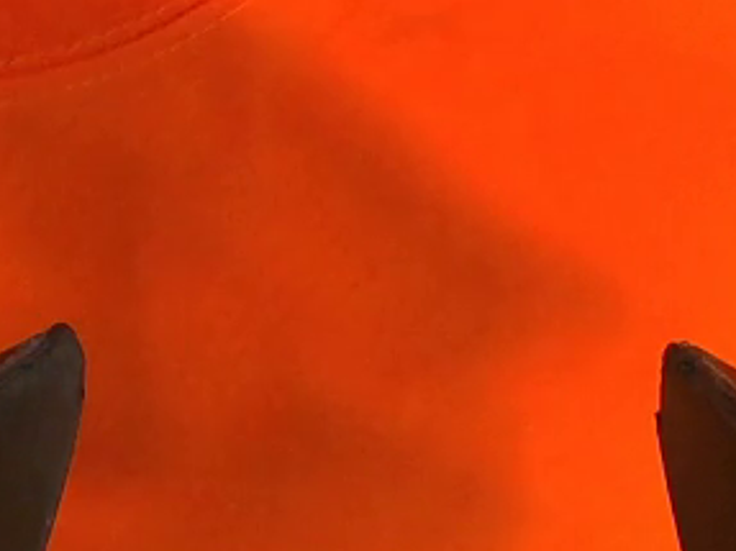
does pixel column 698, row 119 sit further than 49 centimetres away from the lens

No

Please tell me the depth of pixel column 21, row 529 as seen from the camera. [cm] Digits only.

13.0

I want to know how far pixel column 647, row 321 is from the camera. [cm] Digits only.

22.5

Can you tell how far pixel column 709, row 239 is from the camera? [cm] Digits only.

22.2

Work out how far pixel column 396, row 55 is from pixel column 352, row 424. [cm] Digits only.

7.6

Depth to pixel column 352, row 424, please. [cm] Digits only.

21.0

